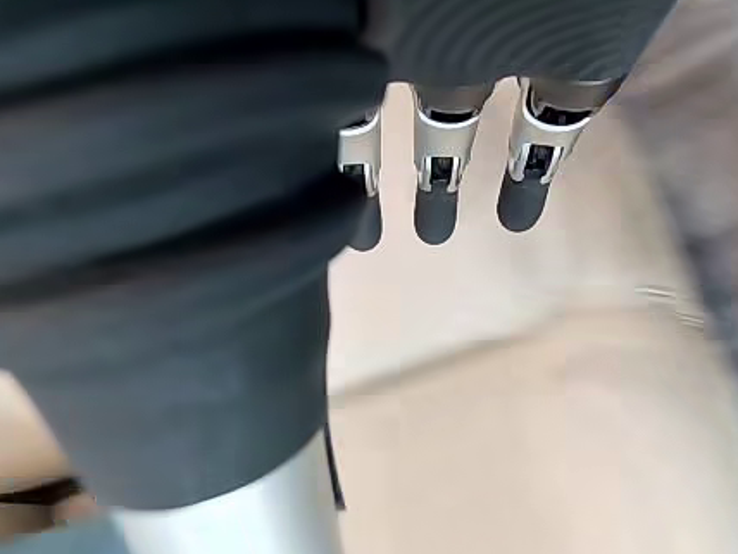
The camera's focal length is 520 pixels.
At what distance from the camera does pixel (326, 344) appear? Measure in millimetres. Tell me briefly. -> The range from the camera to pixel (326, 344) is 71 millimetres.
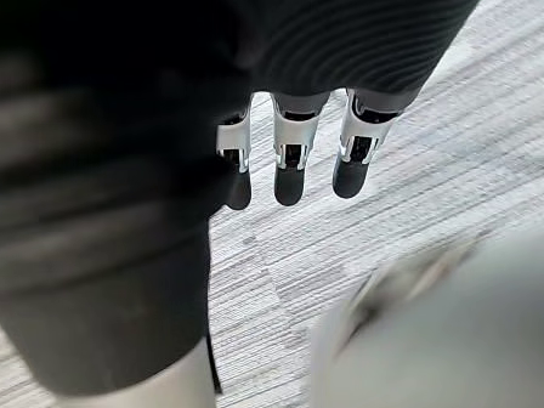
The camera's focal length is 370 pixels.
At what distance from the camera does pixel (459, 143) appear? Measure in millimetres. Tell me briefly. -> The range from the camera to pixel (459, 143) is 512 millimetres.
